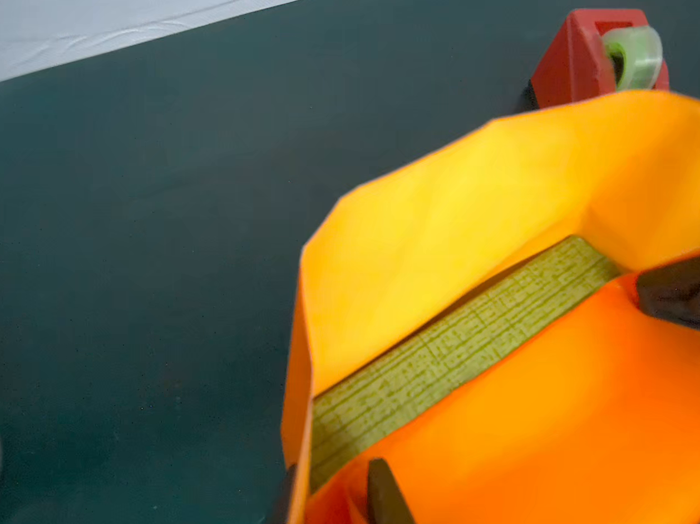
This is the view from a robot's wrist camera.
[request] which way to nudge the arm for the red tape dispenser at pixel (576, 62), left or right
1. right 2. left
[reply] 1
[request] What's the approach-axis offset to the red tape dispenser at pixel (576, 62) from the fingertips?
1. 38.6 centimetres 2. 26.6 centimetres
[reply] 2
